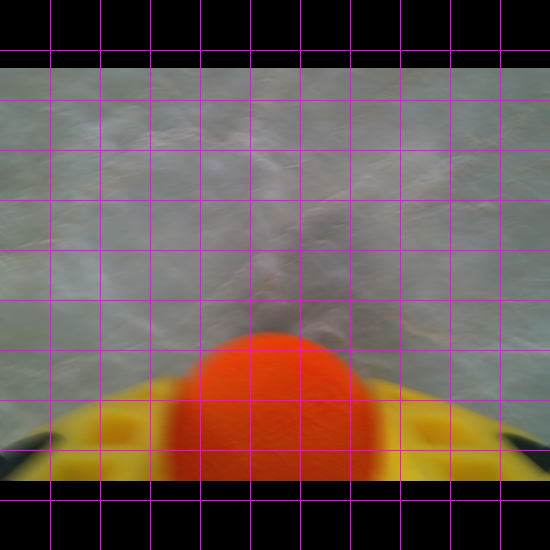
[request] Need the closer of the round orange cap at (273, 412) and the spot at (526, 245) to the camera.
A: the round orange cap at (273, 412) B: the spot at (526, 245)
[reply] A
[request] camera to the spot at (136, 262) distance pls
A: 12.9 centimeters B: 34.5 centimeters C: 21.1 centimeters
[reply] A
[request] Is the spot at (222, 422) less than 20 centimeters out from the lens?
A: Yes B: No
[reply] A
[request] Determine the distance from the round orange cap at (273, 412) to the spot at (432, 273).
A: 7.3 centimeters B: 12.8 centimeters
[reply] A
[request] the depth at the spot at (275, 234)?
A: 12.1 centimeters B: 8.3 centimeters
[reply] A
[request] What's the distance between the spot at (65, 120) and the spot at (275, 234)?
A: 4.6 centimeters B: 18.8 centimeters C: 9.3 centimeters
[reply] C
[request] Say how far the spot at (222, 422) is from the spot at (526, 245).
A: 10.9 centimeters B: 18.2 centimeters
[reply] A
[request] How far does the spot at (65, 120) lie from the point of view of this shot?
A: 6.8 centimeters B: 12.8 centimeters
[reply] B
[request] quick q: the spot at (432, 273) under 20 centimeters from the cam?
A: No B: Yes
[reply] B
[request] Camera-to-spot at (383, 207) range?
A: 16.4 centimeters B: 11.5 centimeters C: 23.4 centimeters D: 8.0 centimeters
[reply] B
